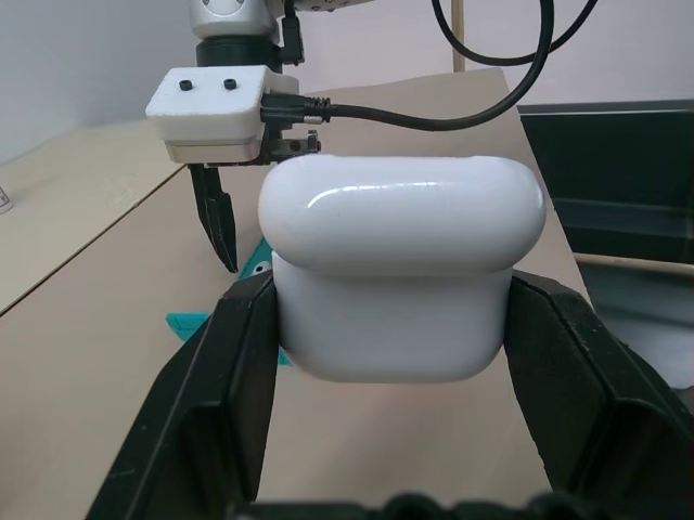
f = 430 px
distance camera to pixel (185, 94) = 6.9 in
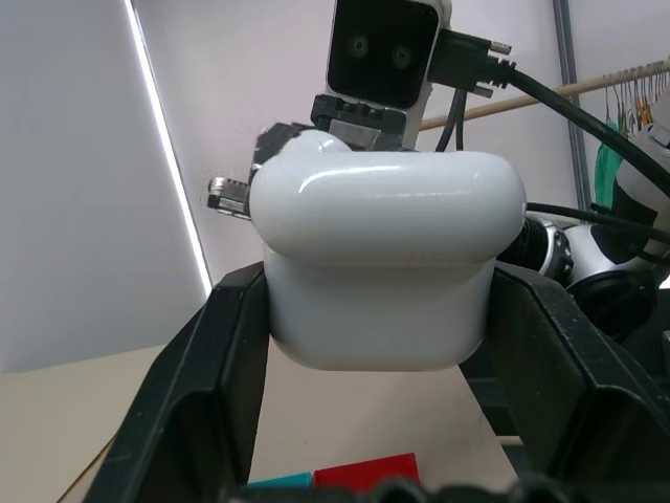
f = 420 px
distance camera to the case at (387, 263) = 3.1 in
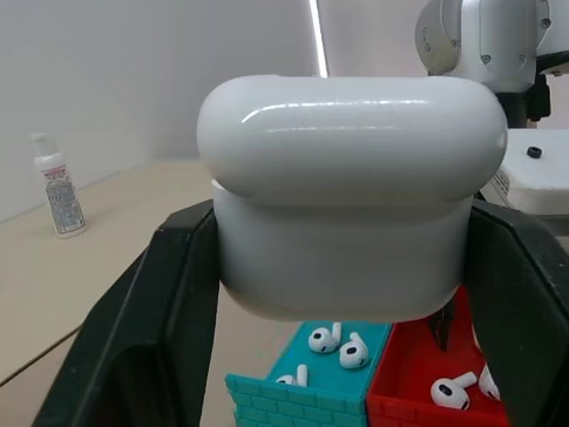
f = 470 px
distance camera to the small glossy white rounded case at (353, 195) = 3.0 in
